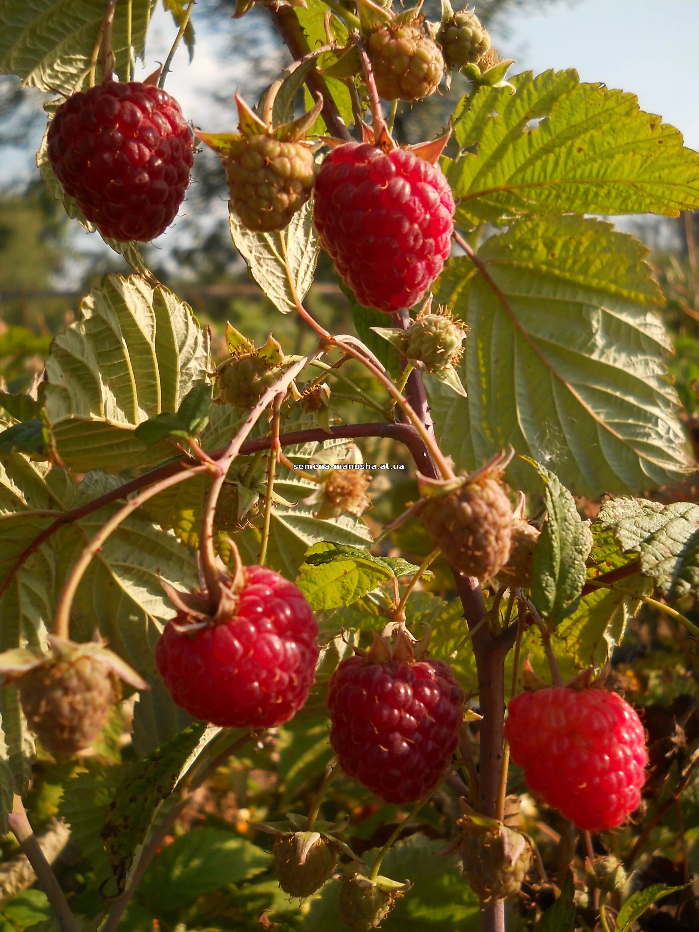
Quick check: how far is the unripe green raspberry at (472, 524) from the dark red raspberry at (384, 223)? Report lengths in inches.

around 2.0 inches

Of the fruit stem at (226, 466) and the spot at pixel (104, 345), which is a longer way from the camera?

the spot at pixel (104, 345)

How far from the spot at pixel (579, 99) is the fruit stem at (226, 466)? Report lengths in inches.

around 5.1 inches

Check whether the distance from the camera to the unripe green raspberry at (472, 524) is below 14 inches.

yes

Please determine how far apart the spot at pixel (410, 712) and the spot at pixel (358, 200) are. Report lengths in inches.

around 3.2 inches

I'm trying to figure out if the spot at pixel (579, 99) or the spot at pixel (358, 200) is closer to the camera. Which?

the spot at pixel (358, 200)

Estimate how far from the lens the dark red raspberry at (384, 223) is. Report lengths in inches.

around 7.5 inches

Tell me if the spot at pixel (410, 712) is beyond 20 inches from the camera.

no

